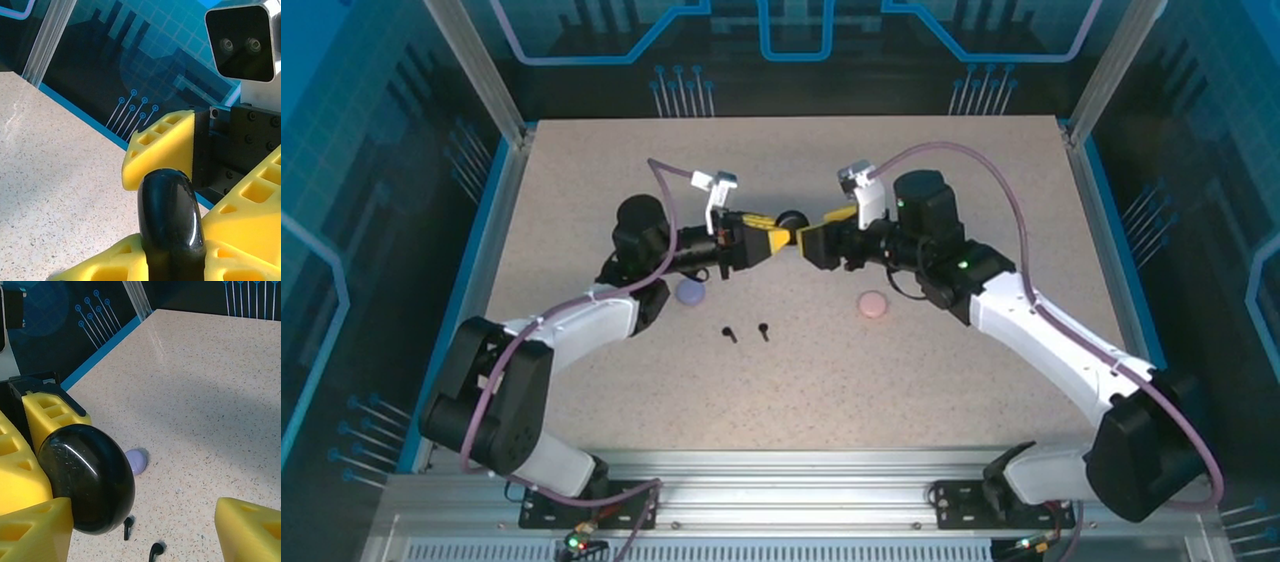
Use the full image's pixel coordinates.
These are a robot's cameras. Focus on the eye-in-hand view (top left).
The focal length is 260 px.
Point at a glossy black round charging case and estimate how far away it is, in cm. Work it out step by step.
Pixel: (170, 233)
Opposite edges: (141, 242), (202, 233)
Size in the image = sqrt((202 - 141)**2 + (242 - 233)**2) = 62 px
True size ~ 1.9 cm
Depth = focal length * true size / size in the image = 260 * 1.9 / 62 = 8.0 cm
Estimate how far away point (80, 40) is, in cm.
69.9
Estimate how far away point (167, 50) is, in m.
0.67
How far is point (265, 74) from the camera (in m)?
0.14
